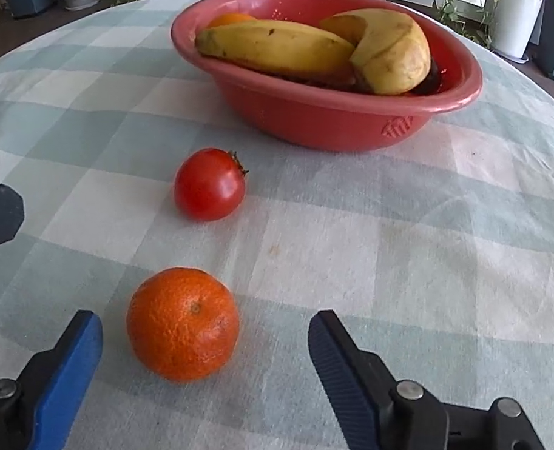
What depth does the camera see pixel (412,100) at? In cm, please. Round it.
15
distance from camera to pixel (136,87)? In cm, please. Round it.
25
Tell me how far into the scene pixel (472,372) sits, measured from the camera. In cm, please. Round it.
13
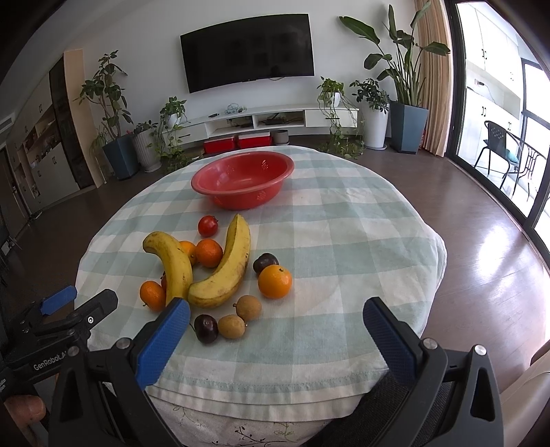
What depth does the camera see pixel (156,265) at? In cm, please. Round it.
26
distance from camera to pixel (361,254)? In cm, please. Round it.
24
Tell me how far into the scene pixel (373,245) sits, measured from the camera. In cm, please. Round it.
25
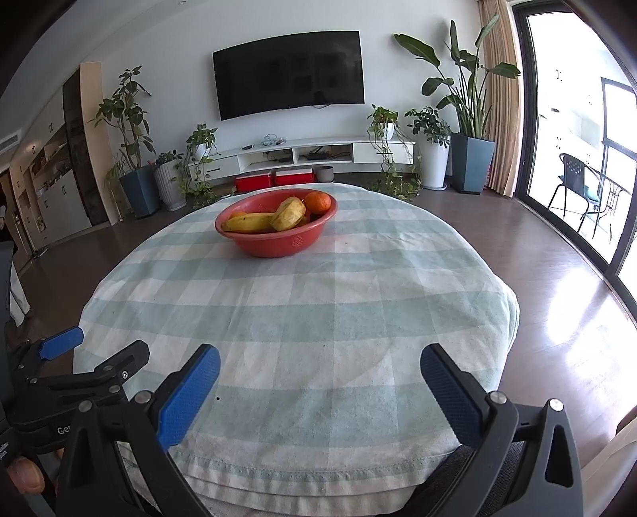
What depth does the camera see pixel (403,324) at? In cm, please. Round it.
24
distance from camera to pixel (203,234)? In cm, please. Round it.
45
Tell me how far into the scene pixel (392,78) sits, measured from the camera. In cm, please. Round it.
159
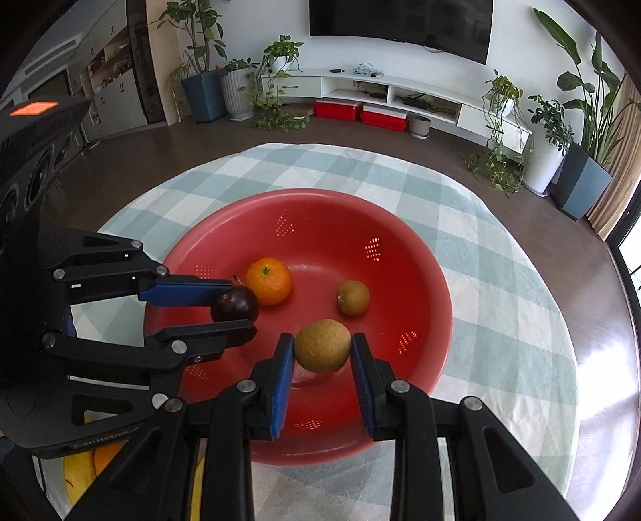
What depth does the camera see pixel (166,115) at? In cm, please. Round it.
193
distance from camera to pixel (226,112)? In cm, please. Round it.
189
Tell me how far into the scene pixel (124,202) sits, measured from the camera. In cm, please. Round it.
122
